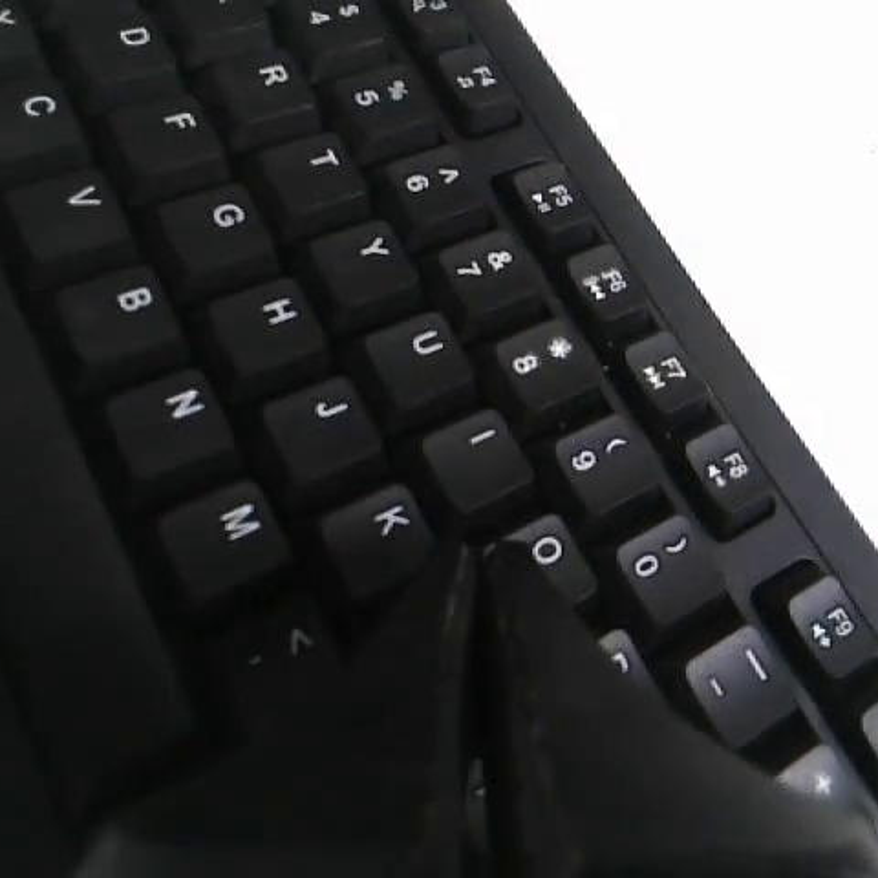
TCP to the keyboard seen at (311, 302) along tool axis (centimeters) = 4.1
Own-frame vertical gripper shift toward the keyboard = up
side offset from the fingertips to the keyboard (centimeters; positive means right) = -2.6
